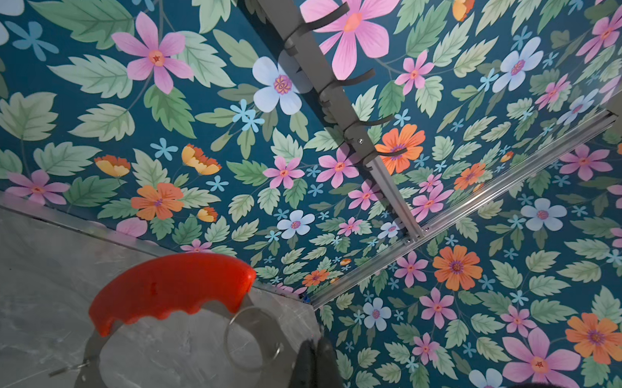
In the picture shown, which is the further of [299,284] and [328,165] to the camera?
[299,284]

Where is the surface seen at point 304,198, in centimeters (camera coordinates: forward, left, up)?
(53.6, 1.3, -1.0)

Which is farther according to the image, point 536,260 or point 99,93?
point 536,260

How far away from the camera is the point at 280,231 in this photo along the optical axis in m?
0.581

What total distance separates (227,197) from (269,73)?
219mm

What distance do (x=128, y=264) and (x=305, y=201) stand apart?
32.0 centimetres

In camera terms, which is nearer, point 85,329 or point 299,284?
point 85,329

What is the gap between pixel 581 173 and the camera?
63.7cm

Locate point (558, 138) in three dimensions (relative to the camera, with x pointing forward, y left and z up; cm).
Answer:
(67.2, -66.1, 13.8)

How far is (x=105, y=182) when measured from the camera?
1.249 ft

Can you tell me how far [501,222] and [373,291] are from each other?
40.6cm

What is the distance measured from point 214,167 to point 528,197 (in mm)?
791

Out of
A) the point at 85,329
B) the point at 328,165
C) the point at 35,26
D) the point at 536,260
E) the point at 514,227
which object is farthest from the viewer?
the point at 514,227

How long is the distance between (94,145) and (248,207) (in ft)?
0.787

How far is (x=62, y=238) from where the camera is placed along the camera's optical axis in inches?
13.79

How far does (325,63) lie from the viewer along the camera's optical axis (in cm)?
32.7

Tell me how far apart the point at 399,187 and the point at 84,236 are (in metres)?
0.590

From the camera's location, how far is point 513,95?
1.654 feet

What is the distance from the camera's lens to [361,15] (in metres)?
0.339

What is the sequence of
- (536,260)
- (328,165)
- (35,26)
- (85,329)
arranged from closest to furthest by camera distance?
(35,26), (85,329), (328,165), (536,260)

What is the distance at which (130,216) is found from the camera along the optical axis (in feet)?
1.409

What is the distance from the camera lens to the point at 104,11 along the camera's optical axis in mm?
272

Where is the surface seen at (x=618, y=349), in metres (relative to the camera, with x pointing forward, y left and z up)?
(0.472, -0.608, -0.287)
